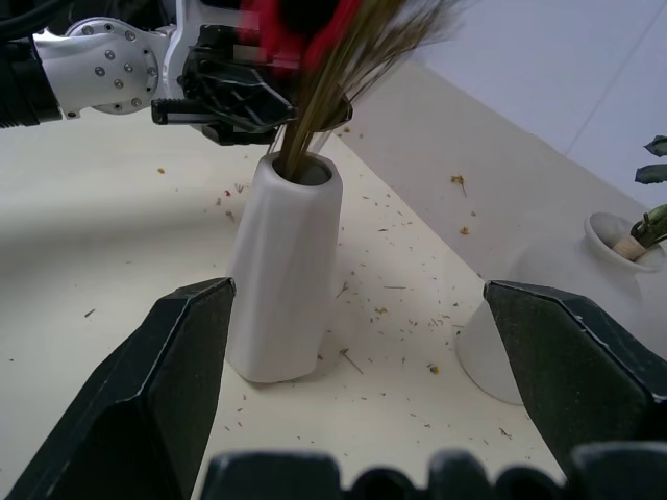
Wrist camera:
Q: Tell me the distance between the camera and point x=603, y=102. Use meters. Format: JSON
A: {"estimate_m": 0.618}
Q: Let me know the depth of point x=566, y=296. Use meters. Format: JSON
A: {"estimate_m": 0.078}
Q: depth of point x=516, y=294
Use meters. Format: JSON
A: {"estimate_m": 0.090}
Q: How far away from the viewer does point x=586, y=243 sit? Use meters. Format: JSON
A: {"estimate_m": 0.232}
Q: Can you measure point x=516, y=294 to point x=586, y=243? Use meters. Format: JSON
A: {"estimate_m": 0.177}
